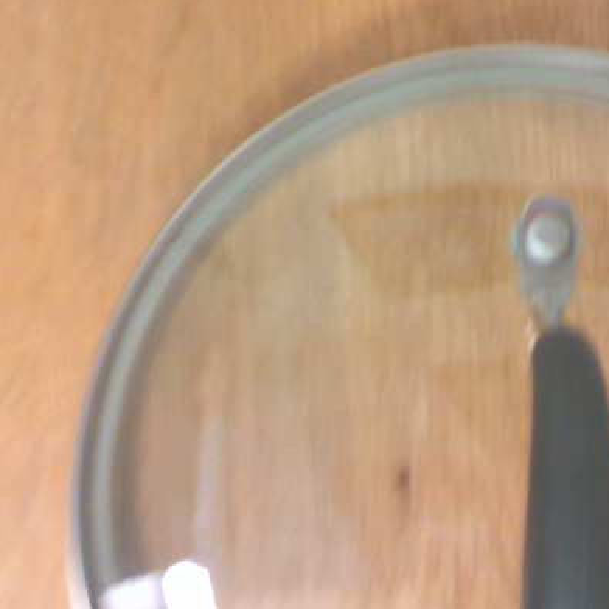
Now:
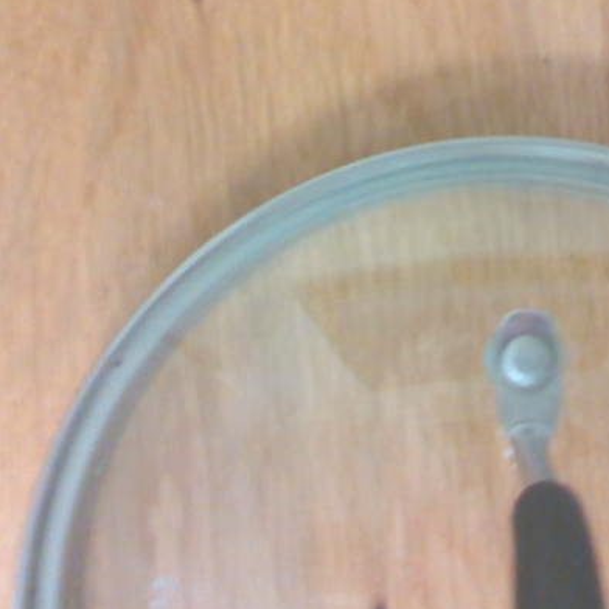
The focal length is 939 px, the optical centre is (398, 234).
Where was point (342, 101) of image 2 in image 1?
[386, 12]
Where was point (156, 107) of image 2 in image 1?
[218, 11]
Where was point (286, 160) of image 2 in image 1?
[334, 63]
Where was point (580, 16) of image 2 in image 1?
out of view
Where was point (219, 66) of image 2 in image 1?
out of view
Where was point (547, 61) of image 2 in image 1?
out of view
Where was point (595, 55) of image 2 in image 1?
out of view
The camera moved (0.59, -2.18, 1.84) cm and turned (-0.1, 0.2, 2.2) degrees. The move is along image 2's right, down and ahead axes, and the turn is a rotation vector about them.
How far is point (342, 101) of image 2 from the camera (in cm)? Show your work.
In image 1: (386, 12)
Lens distortion: small
With the camera's turn undone = (386, 12) rotated by (0.1, -0.2, -2.2) degrees = (374, 11)
Disparity in y = 11 - 101 = -90 px
Pixels from centre = 11 - 234 = -223 px
Depth = (focal length · move down - pixels from centre · move ahead) / disparity = (939 · (-2.18) - (-223) · 1.84) / (-90) = (-2047.02 - (-410.32)) / (-90) = -1636.7 / (-90) = 18.2 cm
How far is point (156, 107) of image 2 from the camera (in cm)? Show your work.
In image 1: (218, 11)
Lens distortion: small
With the camera's turn undone = (218, 11) rotated by (0.1, -0.2, -2.2) degrees = (206, 16)
Disparity in y = 16 - 107 = -91 px
Pixels from centre = 16 - 234 = -218 px
Depth = (focal length · move down - pixels from centre · move ahead) / disparity = (939 · (-2.18) - (-218) · 1.84) / (-91) = (-2047.02 - (-401.12)) / (-91) = -1645.9 / (-91) = 18.1 cm
